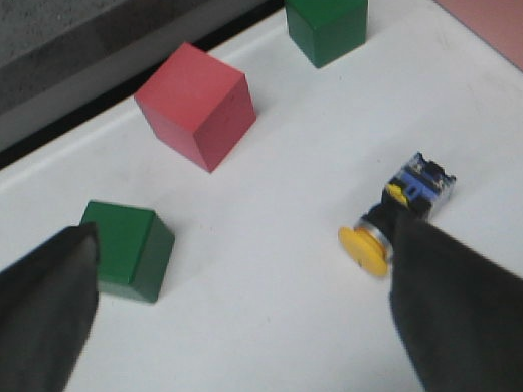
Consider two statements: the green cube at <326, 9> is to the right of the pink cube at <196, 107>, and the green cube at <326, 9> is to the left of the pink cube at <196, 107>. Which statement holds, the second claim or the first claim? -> The first claim.
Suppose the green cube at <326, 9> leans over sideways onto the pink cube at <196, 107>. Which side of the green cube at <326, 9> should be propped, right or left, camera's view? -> Left.
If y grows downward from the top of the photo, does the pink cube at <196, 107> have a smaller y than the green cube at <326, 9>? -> No.
